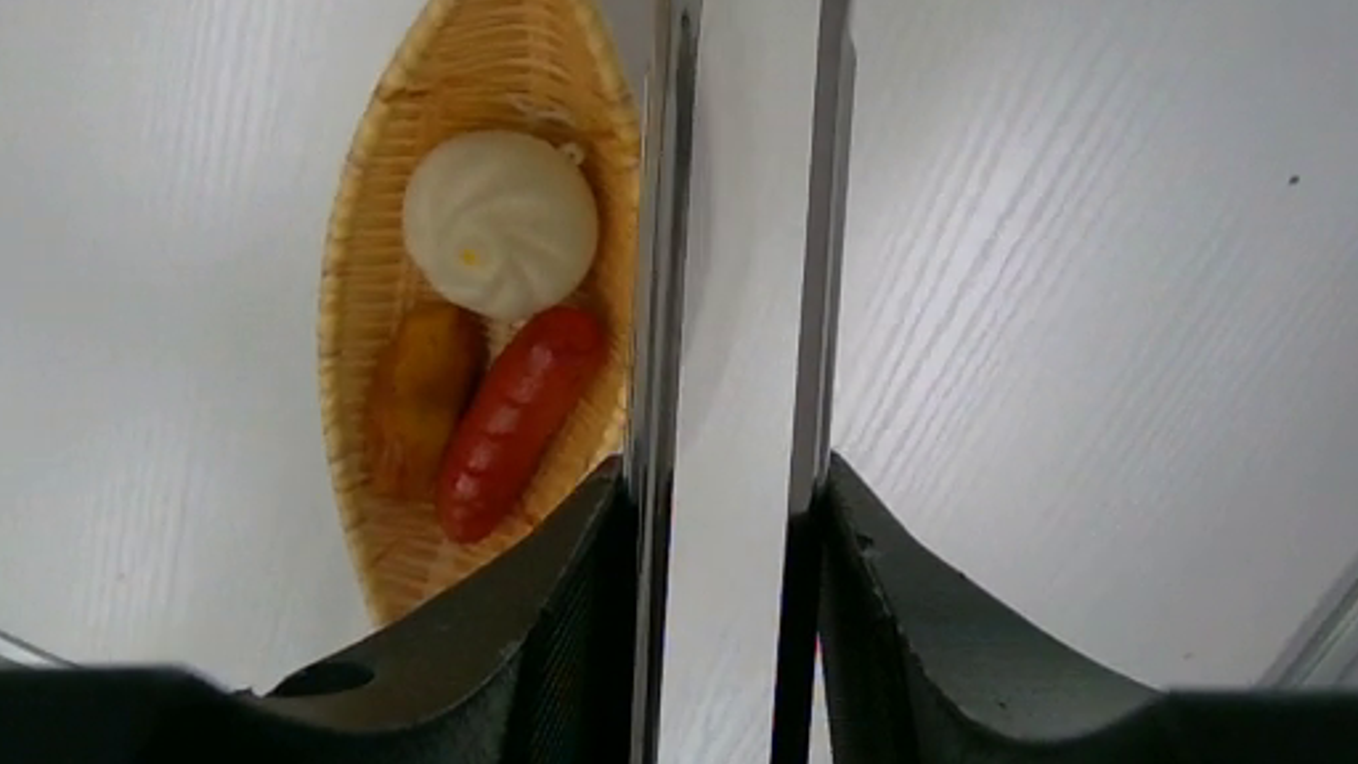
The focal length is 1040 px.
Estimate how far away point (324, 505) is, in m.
0.40
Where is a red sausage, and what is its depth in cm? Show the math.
Location: (547, 364)
Endpoints: (475, 399), (548, 444)
Size in the image = √((548 - 475)² + (444 - 399)²) = 86 px
True size ≈ 2.7 cm
Distance = focal length · true size / size in the image = 1040 · 2.7 / 86 = 32.7 cm
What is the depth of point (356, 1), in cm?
32.9
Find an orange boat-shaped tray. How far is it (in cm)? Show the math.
Location: (507, 51)
Endpoints: (334, 213), (635, 232)
Size in the image = √((635 - 334)² + (232 - 213)²) = 302 px
True size ≈ 9.5 cm
Distance = focal length · true size / size in the image = 1040 · 9.5 / 302 = 32.7 cm
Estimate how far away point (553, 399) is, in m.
0.33
